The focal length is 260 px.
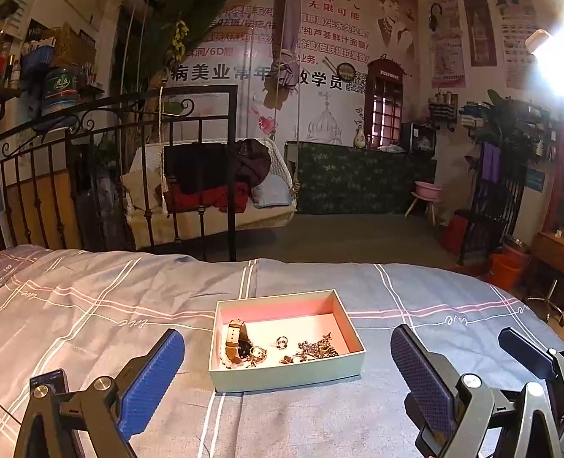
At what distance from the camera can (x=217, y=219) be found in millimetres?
1514

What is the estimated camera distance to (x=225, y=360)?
0.34 metres

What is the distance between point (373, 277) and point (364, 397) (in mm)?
331

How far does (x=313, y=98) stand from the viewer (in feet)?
8.88

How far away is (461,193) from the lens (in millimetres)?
2539

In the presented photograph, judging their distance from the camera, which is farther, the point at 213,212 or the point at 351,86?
the point at 351,86

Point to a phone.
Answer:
(49, 382)

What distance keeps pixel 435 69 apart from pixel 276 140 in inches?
98.57

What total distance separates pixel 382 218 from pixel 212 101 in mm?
2243

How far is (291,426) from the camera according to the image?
23.4 cm

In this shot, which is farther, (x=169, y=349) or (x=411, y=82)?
(x=411, y=82)

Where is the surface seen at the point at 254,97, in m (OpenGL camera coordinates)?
(-0.296, 1.427, -2.535)

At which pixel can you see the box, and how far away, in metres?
(288, 375), 0.285 metres

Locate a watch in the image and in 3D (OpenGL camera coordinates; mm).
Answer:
[236, 342], at (-62, -151, -321)

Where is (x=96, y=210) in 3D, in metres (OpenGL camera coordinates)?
(-1.203, 0.153, -1.366)

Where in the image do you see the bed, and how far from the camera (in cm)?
[309, 426], 23.4 cm

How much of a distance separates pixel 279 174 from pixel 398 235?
1267 millimetres

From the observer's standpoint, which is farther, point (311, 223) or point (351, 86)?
point (351, 86)

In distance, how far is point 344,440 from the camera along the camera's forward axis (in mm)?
212

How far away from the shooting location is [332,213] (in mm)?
2733

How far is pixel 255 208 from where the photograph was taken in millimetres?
1604
